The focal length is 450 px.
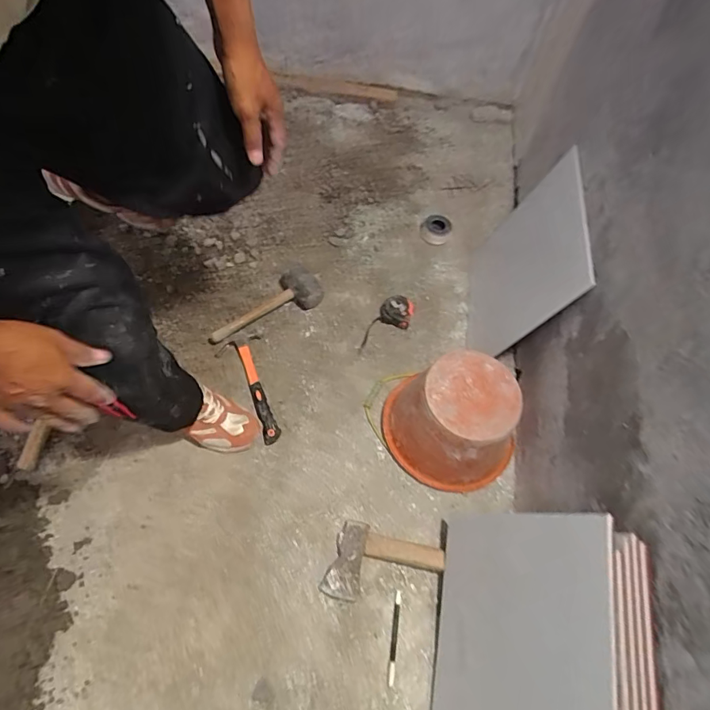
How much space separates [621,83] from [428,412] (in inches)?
28.60

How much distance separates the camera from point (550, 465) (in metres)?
0.84

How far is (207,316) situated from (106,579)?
61.4cm

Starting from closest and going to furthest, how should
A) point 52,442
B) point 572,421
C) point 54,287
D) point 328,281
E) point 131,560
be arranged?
point 54,287 → point 572,421 → point 131,560 → point 52,442 → point 328,281

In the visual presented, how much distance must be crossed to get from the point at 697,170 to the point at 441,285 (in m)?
0.70

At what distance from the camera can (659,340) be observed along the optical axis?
58.3 centimetres

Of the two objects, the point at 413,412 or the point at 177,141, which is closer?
the point at 177,141

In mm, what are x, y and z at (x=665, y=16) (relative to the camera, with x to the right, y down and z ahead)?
(505, -551, 740)

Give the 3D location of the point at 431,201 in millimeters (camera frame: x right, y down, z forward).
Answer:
(245, -494, 1463)

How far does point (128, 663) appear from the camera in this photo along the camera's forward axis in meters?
0.80

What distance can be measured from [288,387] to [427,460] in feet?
1.20

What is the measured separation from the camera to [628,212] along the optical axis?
723 mm

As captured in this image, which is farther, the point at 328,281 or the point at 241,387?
the point at 328,281

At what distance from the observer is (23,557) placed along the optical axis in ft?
2.74

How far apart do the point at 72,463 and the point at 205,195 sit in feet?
2.23

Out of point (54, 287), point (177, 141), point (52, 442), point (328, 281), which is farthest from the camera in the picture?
point (328, 281)

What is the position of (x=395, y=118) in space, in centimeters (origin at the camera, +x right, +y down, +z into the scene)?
(14.9, -87.1, 167.2)

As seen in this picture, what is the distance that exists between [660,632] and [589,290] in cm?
52.7

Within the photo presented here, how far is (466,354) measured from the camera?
898mm

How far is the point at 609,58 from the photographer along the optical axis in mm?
926

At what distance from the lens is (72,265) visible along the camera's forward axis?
1.593 feet

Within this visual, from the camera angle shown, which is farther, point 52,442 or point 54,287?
point 52,442

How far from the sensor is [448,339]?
1.17 metres
